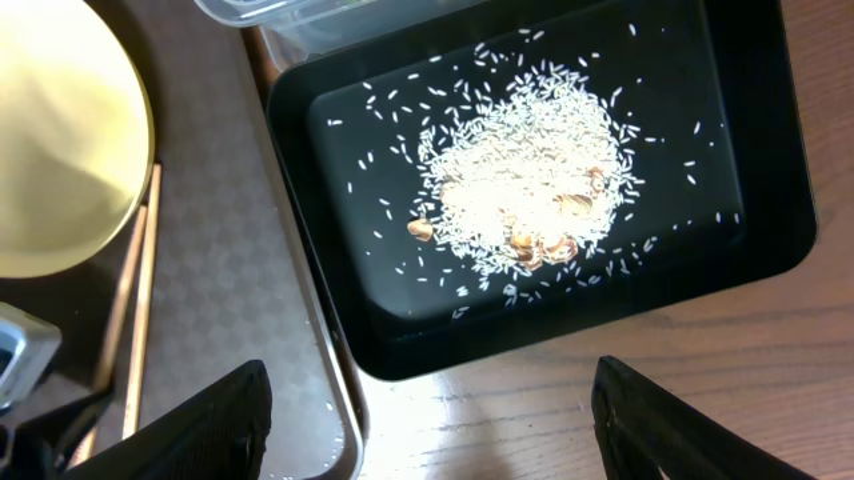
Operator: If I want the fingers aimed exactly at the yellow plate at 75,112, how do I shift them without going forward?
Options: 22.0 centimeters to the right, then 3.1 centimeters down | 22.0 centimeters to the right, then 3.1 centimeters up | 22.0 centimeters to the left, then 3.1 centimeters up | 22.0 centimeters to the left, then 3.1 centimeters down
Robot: 22.0 centimeters to the left, then 3.1 centimeters up
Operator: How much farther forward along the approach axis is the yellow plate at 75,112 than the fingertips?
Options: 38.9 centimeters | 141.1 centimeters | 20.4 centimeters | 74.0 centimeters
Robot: 20.4 centimeters
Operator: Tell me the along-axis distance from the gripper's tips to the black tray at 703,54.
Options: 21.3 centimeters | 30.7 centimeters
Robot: 21.3 centimeters
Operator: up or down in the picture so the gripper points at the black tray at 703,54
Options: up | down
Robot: up
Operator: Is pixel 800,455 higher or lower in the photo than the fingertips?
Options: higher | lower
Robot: lower
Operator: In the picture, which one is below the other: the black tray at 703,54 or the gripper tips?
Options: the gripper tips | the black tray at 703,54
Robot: the gripper tips
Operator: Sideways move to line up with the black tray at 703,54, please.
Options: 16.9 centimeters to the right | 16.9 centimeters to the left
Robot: 16.9 centimeters to the right
